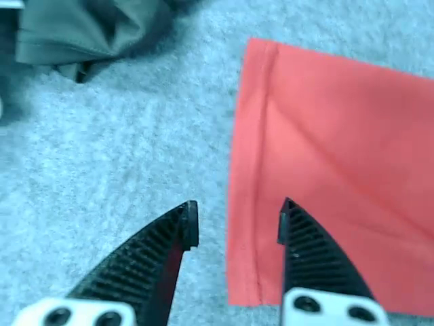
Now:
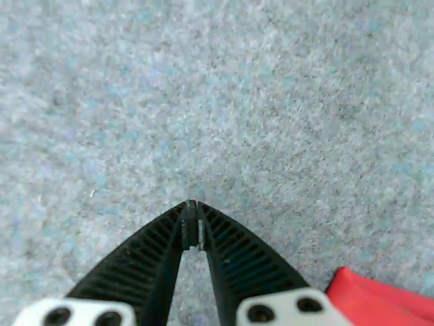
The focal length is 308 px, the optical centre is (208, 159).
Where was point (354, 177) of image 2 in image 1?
out of view
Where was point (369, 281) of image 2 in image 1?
out of view
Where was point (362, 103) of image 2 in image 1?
out of view
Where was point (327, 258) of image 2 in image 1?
out of view
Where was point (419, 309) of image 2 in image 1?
out of view
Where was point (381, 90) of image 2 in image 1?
out of view
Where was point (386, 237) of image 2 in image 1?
out of view
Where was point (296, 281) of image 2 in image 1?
on the gripper
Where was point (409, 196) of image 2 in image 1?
out of view
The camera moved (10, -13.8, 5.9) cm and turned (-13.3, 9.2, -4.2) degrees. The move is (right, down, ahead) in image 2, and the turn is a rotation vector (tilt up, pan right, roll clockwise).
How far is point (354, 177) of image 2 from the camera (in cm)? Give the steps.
Same point in image 1: out of view, so can't triangulate
Estimated depth ≈ 13.7 cm
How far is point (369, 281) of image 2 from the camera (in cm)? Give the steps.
Same point in image 1: out of view, so can't triangulate
Estimated depth ≈ 13.4 cm
